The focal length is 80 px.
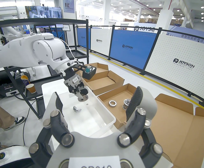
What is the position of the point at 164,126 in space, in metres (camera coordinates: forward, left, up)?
(0.298, -0.264, -0.178)

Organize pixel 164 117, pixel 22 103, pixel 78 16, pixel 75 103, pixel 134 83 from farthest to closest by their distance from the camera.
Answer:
1. pixel 78 16
2. pixel 134 83
3. pixel 22 103
4. pixel 75 103
5. pixel 164 117

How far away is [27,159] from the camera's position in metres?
0.43

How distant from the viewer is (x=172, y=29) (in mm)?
3274

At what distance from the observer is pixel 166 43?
4.495ft

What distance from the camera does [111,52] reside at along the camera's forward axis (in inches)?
99.35

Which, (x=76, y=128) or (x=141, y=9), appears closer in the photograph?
(x=76, y=128)

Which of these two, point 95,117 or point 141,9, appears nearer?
point 95,117

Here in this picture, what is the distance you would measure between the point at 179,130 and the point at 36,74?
2.28 metres

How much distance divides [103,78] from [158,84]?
4.895 feet

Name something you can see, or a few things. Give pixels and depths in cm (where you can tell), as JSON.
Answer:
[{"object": "white tray", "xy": [110, 118], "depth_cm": 37.2}, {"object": "black shelf", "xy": [34, 82]}, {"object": "bottle", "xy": [25, 79], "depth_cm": 78.5}, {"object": "small metal bracket", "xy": [76, 109], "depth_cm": 44.1}]

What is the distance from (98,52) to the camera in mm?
2999

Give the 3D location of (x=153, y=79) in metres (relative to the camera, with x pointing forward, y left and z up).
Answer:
(1.795, -1.279, 0.098)

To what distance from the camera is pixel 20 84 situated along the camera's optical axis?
1.09 m

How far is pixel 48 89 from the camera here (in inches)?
22.92

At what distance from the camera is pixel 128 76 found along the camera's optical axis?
1.78 meters

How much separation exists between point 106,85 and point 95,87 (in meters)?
0.11

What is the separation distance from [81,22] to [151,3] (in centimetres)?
554.2
